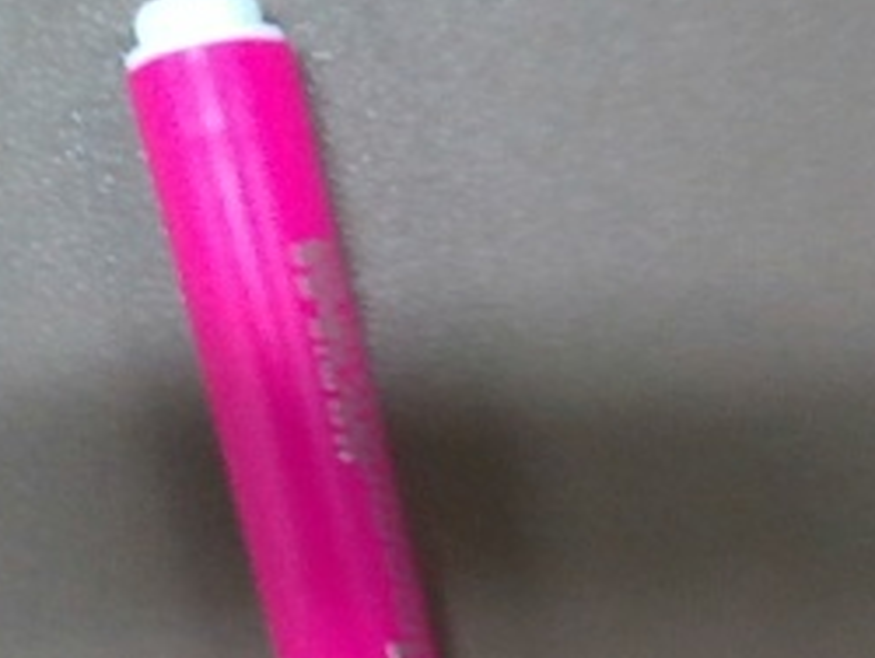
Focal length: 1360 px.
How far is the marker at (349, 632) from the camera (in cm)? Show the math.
Real size ~ 1.5 cm
Edges: (278, 650), (428, 613)
Size in the image = sqrt((428 - 278)**2 + (650 - 613)**2) = 154 px
Distance from the camera = focal length * real size / size in the image = 1360 * 1.5 / 154 = 13.2 cm
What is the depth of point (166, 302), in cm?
13.5
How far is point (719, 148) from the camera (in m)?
0.135
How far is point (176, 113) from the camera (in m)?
0.121
